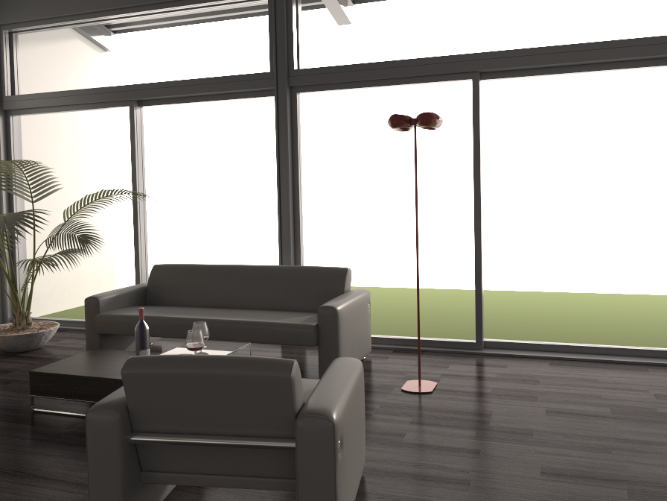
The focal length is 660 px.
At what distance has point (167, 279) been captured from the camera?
5.62m

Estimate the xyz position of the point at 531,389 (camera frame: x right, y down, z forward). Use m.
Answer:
(1.28, 0.90, 4.33)

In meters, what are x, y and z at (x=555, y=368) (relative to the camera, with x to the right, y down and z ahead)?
(1.60, 0.85, 4.80)

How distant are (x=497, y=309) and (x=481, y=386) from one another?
2.91 metres

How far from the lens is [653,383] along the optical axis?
14.4 ft

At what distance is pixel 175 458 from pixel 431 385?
7.43ft

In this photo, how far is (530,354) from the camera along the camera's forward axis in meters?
5.14

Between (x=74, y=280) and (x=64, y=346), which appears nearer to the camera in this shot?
(x=64, y=346)

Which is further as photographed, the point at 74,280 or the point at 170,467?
the point at 74,280

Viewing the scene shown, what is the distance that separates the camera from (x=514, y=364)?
16.2ft

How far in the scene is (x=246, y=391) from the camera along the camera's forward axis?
236 cm

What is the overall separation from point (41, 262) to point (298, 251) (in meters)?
2.28

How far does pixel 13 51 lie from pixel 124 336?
11.3 ft

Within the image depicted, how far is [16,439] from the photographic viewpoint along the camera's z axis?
11.9 feet

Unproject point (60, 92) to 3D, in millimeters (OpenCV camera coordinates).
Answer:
(-2682, -1554, 6390)

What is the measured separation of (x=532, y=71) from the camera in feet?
16.6

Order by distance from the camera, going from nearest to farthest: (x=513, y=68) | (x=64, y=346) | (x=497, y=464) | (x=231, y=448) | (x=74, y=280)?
1. (x=231, y=448)
2. (x=497, y=464)
3. (x=513, y=68)
4. (x=64, y=346)
5. (x=74, y=280)

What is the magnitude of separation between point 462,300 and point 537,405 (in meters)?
3.78

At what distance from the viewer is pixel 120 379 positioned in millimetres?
3849

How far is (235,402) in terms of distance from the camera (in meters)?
2.39

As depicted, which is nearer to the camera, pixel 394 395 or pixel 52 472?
pixel 52 472

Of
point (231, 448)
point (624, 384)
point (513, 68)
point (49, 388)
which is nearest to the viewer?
point (231, 448)

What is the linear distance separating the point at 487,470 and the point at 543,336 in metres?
2.95
